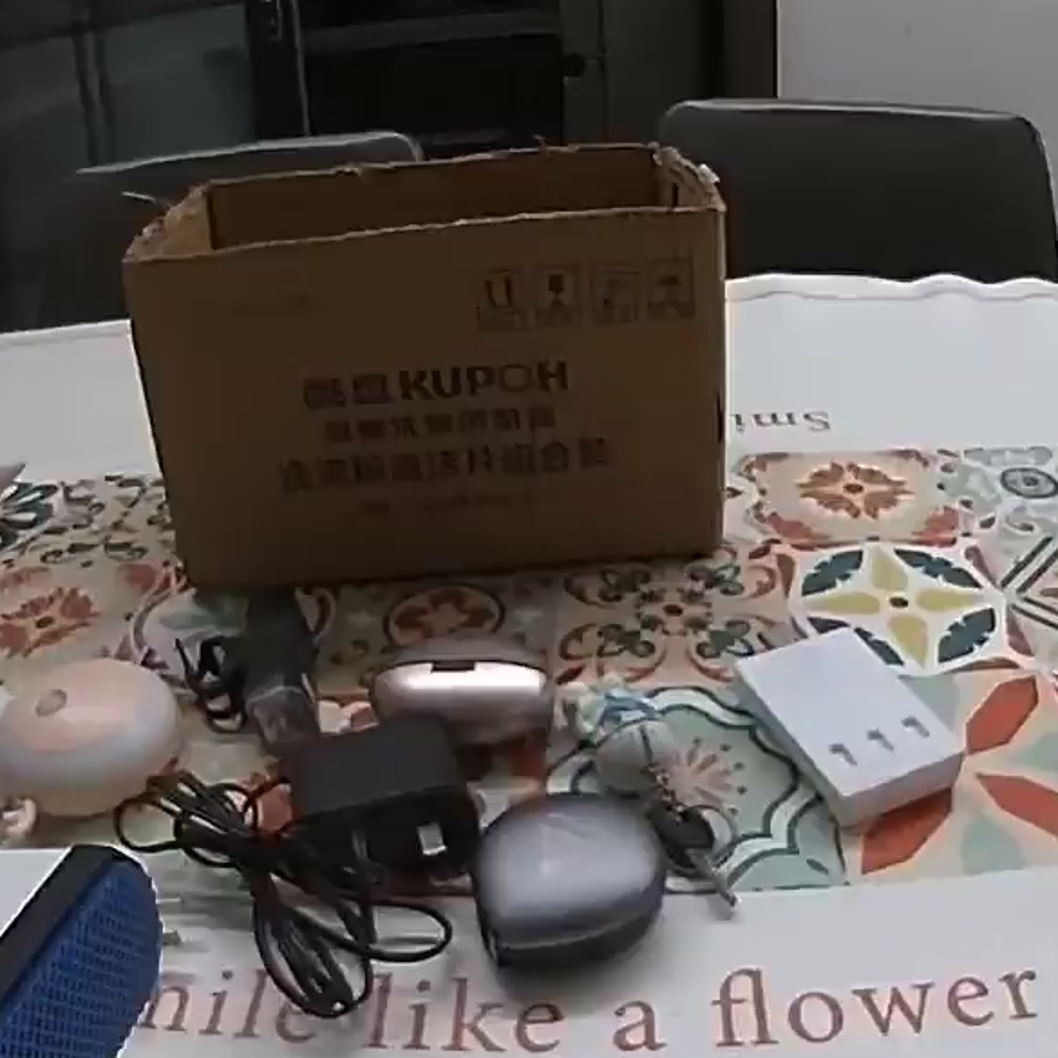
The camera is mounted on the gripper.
**Question:** Which half of the picture would contain the white charger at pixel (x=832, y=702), left or right, after a flip that keeps the left and right edges where they are?
A: left
B: right
**Answer:** B: right

**Question:** When grasped by the same hand, would the brown cardboard box at pixel (x=440, y=368) stick out further from the fingers than the white charger?
A: no
B: yes
**Answer:** B: yes

**Question:** If you kept only the pixel columns with index below width / 2, would the white charger still be visible?
A: yes
B: no
**Answer:** B: no

**Question:** Which of the white charger or the brown cardboard box at pixel (x=440, y=368) would leave less free room in a box after being packed?
A: the brown cardboard box
B: the white charger
**Answer:** A: the brown cardboard box

